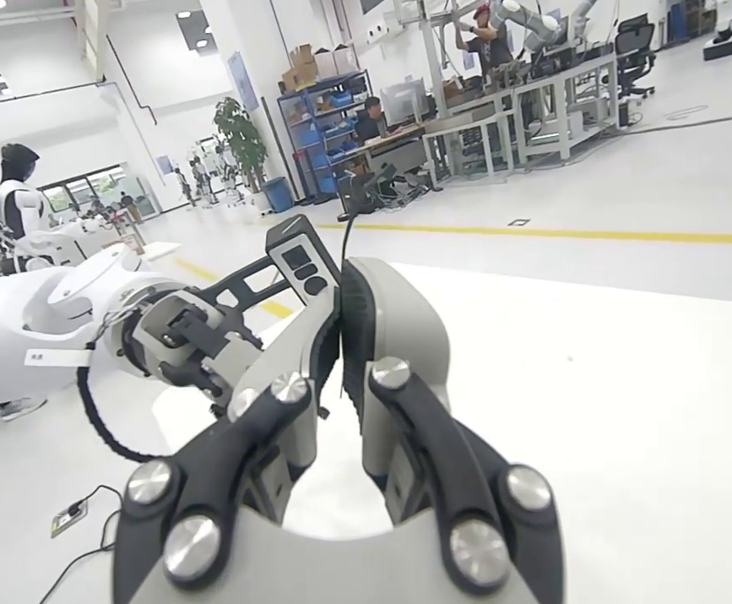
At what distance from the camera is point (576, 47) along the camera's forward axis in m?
3.495

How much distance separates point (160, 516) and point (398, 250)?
9.685 ft

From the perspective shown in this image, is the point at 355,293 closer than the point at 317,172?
Yes

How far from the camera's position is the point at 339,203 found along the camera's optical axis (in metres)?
4.857

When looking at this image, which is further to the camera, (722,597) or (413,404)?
(722,597)

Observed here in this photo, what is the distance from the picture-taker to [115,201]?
20.301 feet

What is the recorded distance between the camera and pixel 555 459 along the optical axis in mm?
368

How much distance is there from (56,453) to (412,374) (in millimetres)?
2451

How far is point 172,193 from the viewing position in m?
6.674

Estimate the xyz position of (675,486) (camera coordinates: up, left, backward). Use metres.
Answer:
(-0.143, -0.242, -0.324)

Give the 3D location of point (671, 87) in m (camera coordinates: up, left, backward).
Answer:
(2.618, -3.673, -4.719)

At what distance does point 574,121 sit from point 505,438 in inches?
165.54

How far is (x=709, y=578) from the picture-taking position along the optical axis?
27.0cm

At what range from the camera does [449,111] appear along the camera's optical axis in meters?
3.993

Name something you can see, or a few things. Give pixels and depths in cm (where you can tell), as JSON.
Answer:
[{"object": "floor socket", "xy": [70, 516], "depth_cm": 141.2}, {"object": "zip tie", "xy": [345, 243]}]

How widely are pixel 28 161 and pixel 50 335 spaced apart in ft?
9.511

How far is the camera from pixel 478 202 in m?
3.442
